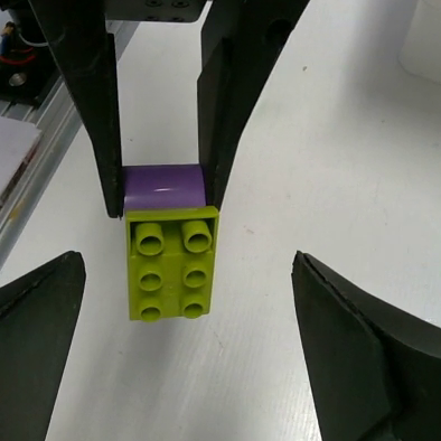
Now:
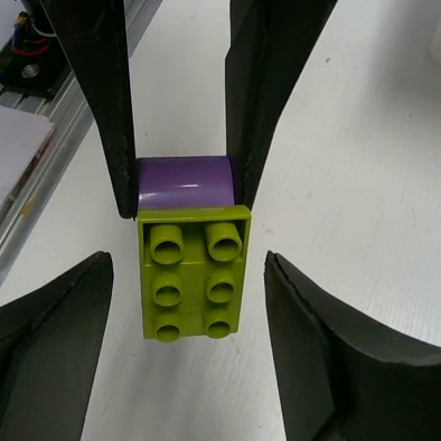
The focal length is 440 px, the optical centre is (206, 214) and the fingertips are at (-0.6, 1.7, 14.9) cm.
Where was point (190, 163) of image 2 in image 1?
[169, 171]
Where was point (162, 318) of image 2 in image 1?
[146, 301]
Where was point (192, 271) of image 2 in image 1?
[170, 261]
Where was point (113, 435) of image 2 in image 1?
[101, 430]
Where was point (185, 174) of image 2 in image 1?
[164, 179]
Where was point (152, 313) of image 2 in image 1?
[137, 298]
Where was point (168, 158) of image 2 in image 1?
[150, 166]
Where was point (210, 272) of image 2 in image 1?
[186, 262]
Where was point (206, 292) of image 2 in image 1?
[182, 279]
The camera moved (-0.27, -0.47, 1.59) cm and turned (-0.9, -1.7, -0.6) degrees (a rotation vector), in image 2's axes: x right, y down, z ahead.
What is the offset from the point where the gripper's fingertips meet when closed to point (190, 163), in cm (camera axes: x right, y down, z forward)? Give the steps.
Match in image 1: (169, 171)
Lens distortion: small
Without the rotation = (169, 171) rotated by (0.9, 1.7, 0.6) degrees = (183, 164)
Parallax in x = 183 - 190 = -7 px, too small to triangulate
Estimated depth ≈ 14.5 cm
Right of the camera = (x - centre x) * depth / focal length = (190 - 206) * 14.5 / 440 = -0.5 cm
Down from the camera = (y - centre y) * depth / focal length = (163 - 214) * 14.5 / 440 = -1.7 cm
From the fingertips = (right, down, depth) - fingertips = (-0.5, -1.7, 14.5) - (-0.6, 1.7, 14.9) = (0.1, -3.4, -0.4) cm
If I closed now, would that point be between the fingertips? no
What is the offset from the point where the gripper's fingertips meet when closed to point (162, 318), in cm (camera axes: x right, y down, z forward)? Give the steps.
Match in image 1: (146, 301)
Lens distortion: small
Without the rotation = (146, 301) rotated by (0.9, 1.7, 0.6) degrees = (159, 293)
Parallax in y = 293 - 318 = -25 px
Pixels from centre = 293 - 214 = 79 px
Depth = (focal length * move down - pixels from centre * move ahead) / parallax = (440 * (-0.47) - 79 * 1.59) / (-25) = (-206.8 - 125.61) / (-25) = -332.41 / (-25) = 13.3 cm
Right of the camera = (x - centre x) * depth / focal length = (162 - 206) * 13.3 / 440 = -1.3 cm
Down from the camera = (y - centre y) * depth / focal length = (318 - 214) * 13.3 / 440 = 3.1 cm
From the fingertips = (right, down, depth) - fingertips = (-1.3, 3.1, 13.3) - (-0.6, 1.7, 14.9) = (-0.7, 1.4, -1.6) cm
If I closed now, would that point be between the fingertips? yes
